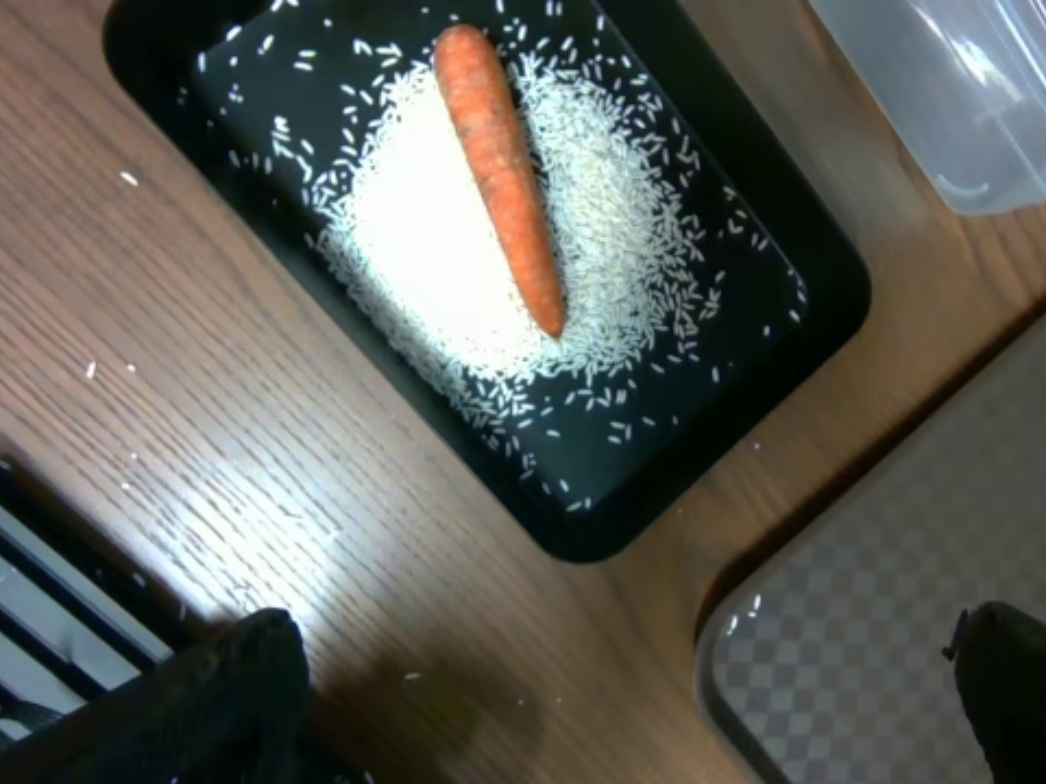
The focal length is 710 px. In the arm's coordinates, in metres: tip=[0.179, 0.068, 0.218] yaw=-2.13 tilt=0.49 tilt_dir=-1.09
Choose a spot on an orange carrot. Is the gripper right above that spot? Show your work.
Orange carrot: at (473, 86)
Going straight down, the gripper lands at: (492, 450)
Gap right in the picture ≈ -0.010 m
Gap up in the picture ≈ 0.148 m
Picture right, in the arm's axes = (cos(yaw), sin(yaw)) = (cos(-2.13), sin(-2.13)) = (-0.531, -0.848)
Picture up, in the arm's axes = (-sin(yaw), cos(yaw)) = (0.848, -0.531)
Move = gap right × picture right + gap up × picture up = -0.010 × (-0.531, -0.848) + 0.148 × (0.848, -0.531) = (0.131, -0.070) m
Target = tip + move = (0.179, 0.068) + (0.131, -0.070) = (0.310, -0.002) m
Length of the move = √(0.131² + (-0.070)²) = 0.149 m
Lined up (within 0.02 m)? 0.149 ≥ 0.02, so no
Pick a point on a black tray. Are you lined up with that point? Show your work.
Black tray: at (803, 275)
Going straight down, the gripper lands at: (492, 450)
Gap right in the picture ≈ 0.147 m
Gap up in the picture ≈ 0.082 m
Picture right, in the arm's axes = (cos(yaw), sin(yaw)) = (cos(-2.13), sin(-2.13)) = (-0.531, -0.848)
Picture up, in the arm's axes = (-sin(yaw), cos(yaw)) = (0.848, -0.531)
Move = gap right × picture right + gap up × picture up = 0.147 × (-0.531, -0.848) + 0.082 × (0.848, -0.531) = (-0.009, -0.168) m
Target = tip + move = (0.179, 0.068) + (-0.009, -0.168) = (0.170, -0.100) m
Length of the move = √((-0.009)² + (-0.168)²) = 0.168 m
Lined up (within 0.02 m)? 0.168 ≥ 0.02, so no
